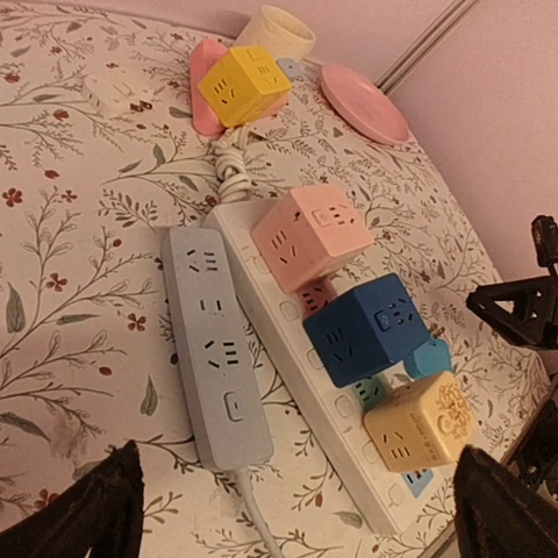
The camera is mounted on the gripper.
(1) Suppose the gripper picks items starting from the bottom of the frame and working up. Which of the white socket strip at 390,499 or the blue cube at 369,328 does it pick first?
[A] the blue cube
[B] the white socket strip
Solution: [B]
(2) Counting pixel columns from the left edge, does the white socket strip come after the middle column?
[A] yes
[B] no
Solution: [A]
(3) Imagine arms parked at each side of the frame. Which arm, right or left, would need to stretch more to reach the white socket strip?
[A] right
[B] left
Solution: [B]
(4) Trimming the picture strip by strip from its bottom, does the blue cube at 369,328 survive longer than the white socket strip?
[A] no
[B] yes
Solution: [B]
